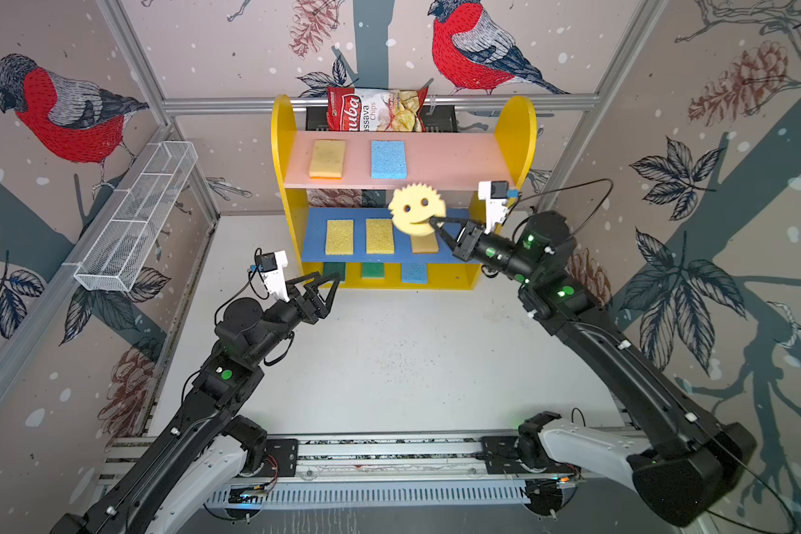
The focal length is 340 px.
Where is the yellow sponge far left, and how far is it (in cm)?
(379, 235), 95.8 cm
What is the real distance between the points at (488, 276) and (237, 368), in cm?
46.7
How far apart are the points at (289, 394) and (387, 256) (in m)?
0.43
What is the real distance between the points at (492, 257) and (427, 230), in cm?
12.6
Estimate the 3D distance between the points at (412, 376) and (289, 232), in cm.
47.8
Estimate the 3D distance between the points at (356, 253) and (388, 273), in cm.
16.3
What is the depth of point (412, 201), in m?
0.65
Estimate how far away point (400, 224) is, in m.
0.65
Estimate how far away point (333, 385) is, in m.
0.86
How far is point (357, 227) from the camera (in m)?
0.99
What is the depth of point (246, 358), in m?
0.52
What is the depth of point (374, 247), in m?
0.93
